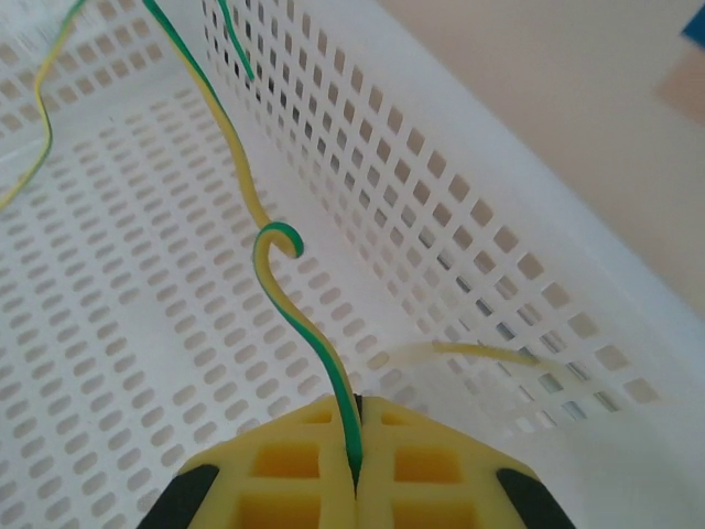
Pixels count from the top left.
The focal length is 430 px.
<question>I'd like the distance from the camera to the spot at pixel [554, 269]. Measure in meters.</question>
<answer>0.115m.</answer>
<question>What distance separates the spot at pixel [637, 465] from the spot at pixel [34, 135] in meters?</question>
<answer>0.303m.</answer>
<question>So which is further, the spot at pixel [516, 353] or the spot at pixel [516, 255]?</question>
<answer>The spot at pixel [516, 353].</answer>
